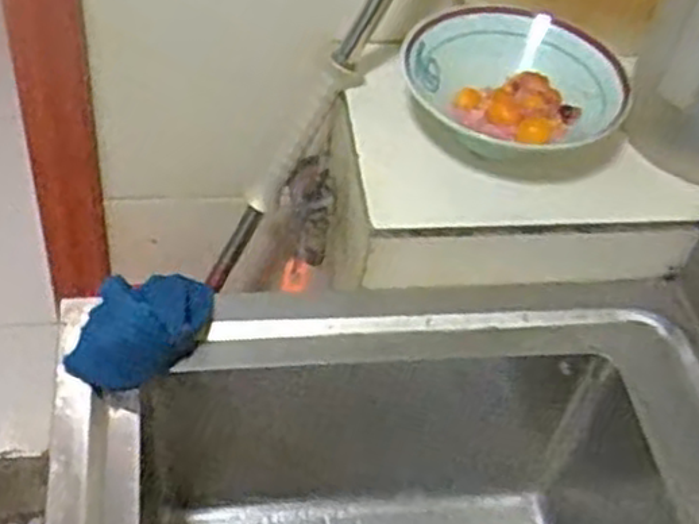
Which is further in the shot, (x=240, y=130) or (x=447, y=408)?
(x=240, y=130)

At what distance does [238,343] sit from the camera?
805mm

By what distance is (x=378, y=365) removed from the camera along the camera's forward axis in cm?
82.7

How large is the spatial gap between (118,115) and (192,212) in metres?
0.14

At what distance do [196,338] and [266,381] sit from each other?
0.07m

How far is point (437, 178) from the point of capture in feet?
2.93

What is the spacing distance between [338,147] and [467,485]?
0.37 metres

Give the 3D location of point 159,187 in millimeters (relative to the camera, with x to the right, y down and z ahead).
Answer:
(-218, -86, 1082)

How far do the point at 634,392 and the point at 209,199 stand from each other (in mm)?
503

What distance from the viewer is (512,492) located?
978 millimetres

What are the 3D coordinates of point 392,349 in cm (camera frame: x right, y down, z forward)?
(3.7, 7.6, 83.0)

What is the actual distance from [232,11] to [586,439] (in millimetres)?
539

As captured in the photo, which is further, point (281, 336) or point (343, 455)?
point (343, 455)

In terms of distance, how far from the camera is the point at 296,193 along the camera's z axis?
101.1 centimetres

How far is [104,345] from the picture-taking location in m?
0.76

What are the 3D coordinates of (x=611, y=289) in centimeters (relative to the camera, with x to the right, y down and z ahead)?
(24.1, 2.6, 88.7)

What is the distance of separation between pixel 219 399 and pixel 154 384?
6.7cm

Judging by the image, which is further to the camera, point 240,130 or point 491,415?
point 240,130

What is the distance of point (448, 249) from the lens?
2.735ft

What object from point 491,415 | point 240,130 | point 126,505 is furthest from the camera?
point 240,130

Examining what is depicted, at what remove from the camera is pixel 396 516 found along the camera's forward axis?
95.6 centimetres

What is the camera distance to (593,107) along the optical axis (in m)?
0.88

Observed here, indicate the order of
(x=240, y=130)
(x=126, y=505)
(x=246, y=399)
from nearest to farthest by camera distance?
(x=126, y=505) → (x=246, y=399) → (x=240, y=130)
